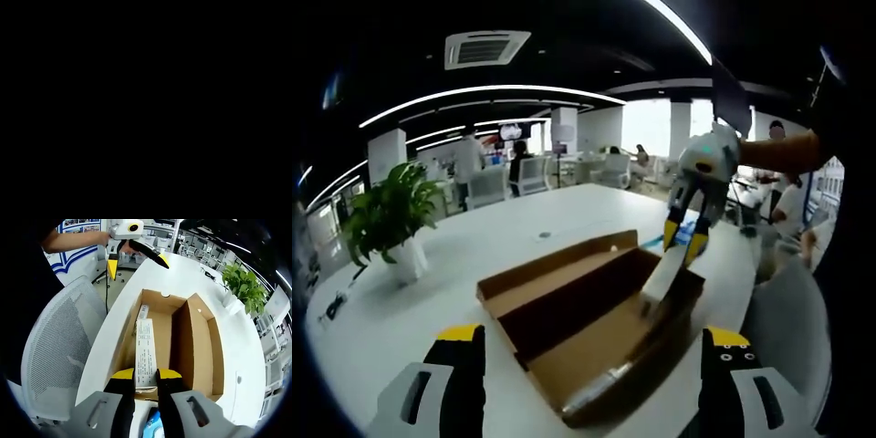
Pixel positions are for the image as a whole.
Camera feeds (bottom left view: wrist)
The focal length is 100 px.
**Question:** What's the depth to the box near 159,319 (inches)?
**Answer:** About 13.4 inches.

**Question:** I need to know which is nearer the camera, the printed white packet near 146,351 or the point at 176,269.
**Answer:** The printed white packet near 146,351.

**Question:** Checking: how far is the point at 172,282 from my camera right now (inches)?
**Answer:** About 20.5 inches.

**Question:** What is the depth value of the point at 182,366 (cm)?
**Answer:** About 21.2 centimetres.

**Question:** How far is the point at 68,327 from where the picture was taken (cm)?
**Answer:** About 20.7 centimetres.

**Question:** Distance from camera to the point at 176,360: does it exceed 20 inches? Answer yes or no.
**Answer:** No.

